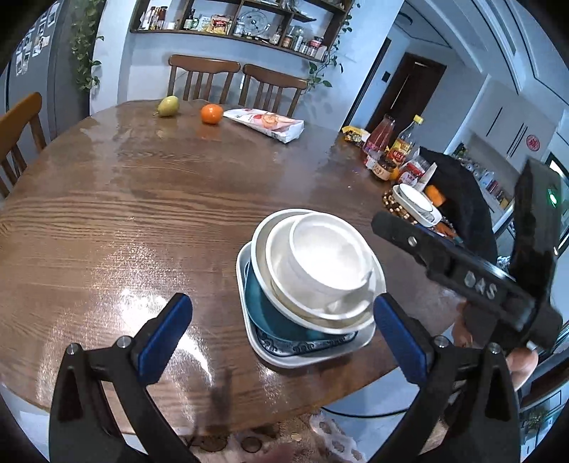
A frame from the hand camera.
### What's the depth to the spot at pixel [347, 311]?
The camera is 0.169 m from the spot at pixel [347, 311].

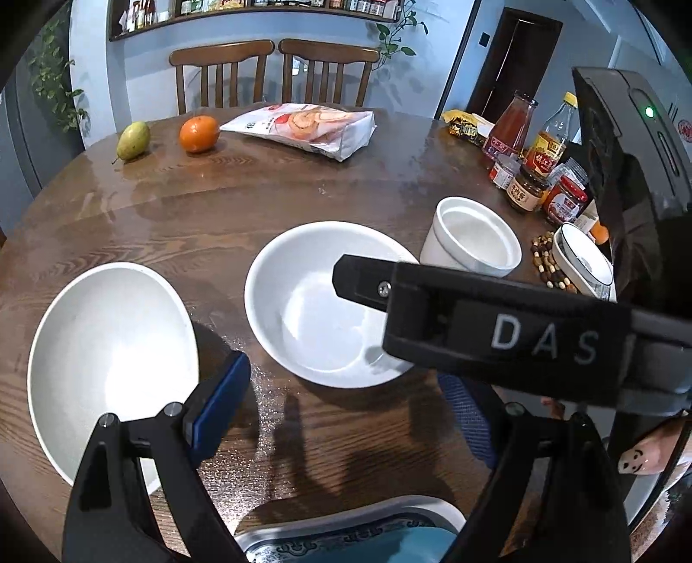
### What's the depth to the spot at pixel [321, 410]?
The camera is 0.156 m from the spot at pixel [321, 410].

